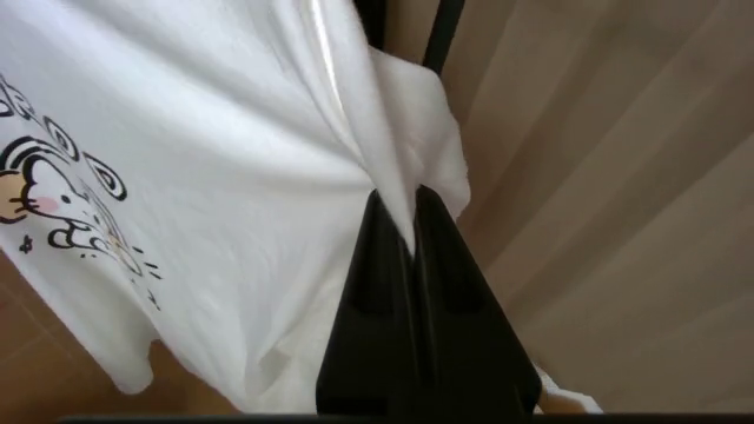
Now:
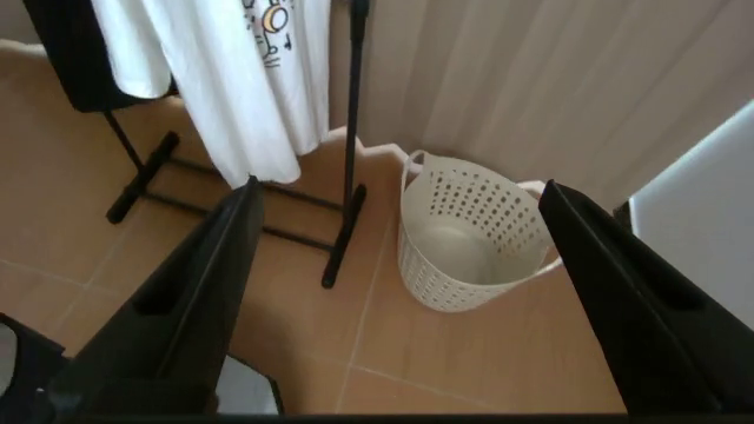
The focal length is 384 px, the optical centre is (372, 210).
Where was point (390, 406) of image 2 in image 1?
out of view
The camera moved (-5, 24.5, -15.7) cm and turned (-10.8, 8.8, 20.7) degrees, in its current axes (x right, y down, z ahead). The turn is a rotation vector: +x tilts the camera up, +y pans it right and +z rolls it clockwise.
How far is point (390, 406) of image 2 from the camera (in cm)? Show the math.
Match in image 1: out of view, so can't triangulate
Depth by eye ≈ 96.4 cm
